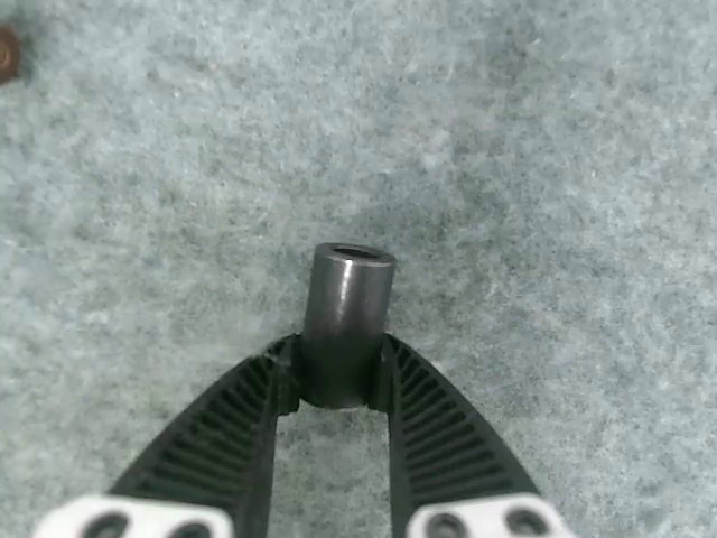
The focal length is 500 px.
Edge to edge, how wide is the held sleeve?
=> 2.0 centimetres
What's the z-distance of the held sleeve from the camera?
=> 11.5 centimetres
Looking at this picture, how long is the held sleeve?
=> 4.0 centimetres
